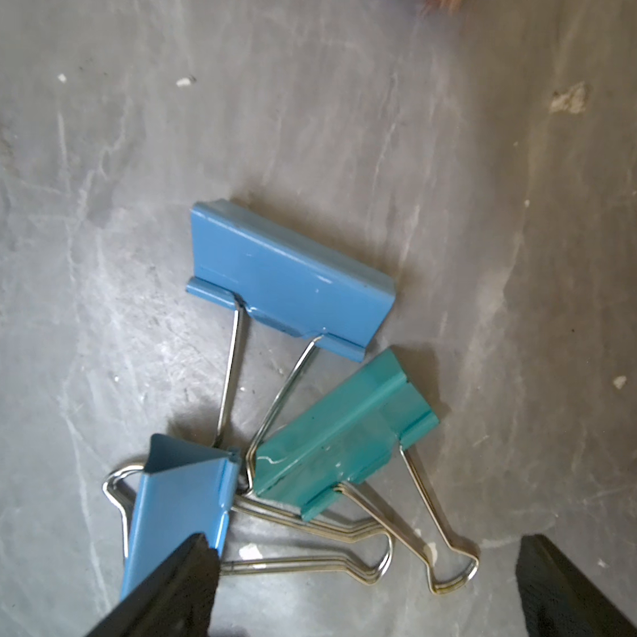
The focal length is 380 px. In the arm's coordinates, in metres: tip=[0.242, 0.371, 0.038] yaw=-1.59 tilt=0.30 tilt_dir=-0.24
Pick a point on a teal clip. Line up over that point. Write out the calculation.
Teal clip: pixel (340, 446)
Spot straight below the gripper: (357, 490)
Offset right in the image ≈ -0.005 m
Offset up in the image ≈ 0.018 m
Image right, in the arm's axes = (cos(yaw), sin(yaw)) = (cos(-1.59), sin(-1.59)) = (-0.019, -1.000)
Image up, in the arm's axes = (-sin(yaw), cos(yaw)) = (1.000, -0.019)
Move = offset right * image right + offset up * image up = -0.005 * (-0.019, -1.000) + 0.018 * (1.000, -0.019) = (0.018, 0.005) m
New position = tip + move = (0.242, 0.371) + (0.018, 0.005) = (0.260, 0.376) m
Distance to move = sqrt(0.018^2 + 0.005^2) = 0.019 m
Lined up to begin with (within 0.02 m)? 0.019 < 0.02, so yes
